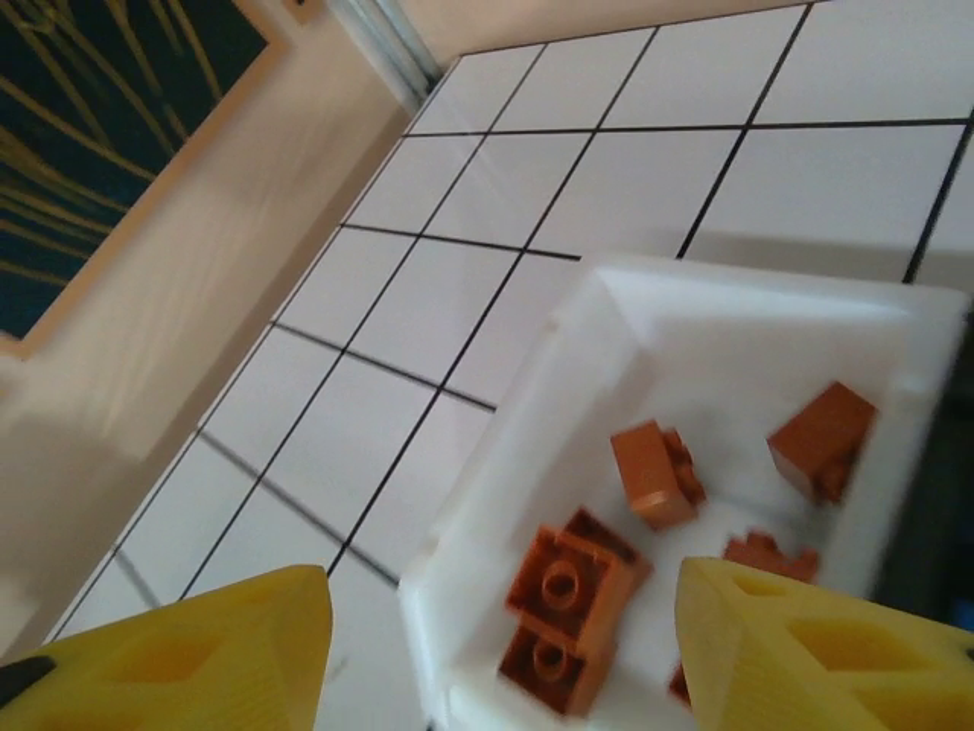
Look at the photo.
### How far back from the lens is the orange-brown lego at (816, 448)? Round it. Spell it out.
twenty centimetres

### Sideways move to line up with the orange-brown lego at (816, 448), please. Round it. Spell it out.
eleven centimetres to the right

